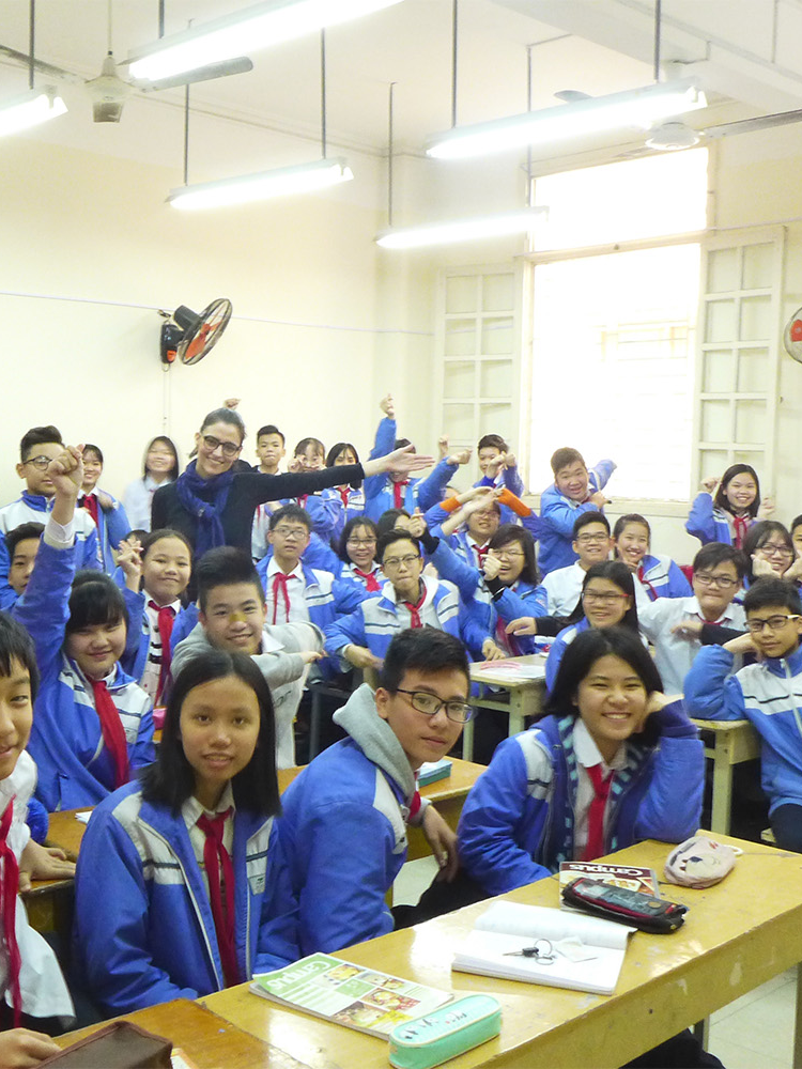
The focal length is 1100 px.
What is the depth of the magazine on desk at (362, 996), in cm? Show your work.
Opposite edges: (249, 982), (451, 999)
Physical size ≈ 28.2 cm
Size in pixels = √((451 - 249)² + (999 - 982)²) = 203 px
Distance = focal length · physical size / size in pixels = 1100 · 28.2 / 203 = 152.8 cm
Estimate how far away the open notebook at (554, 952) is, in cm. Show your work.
Opposite edges: (469, 934), (623, 958)
Physical size ≈ 24.4 cm
Size in pixels = √((623 - 469)² + (958 - 934)²) = 156 px
Distance = focal length · physical size / size in pixels = 1100 · 24.4 / 156 = 172.1 cm
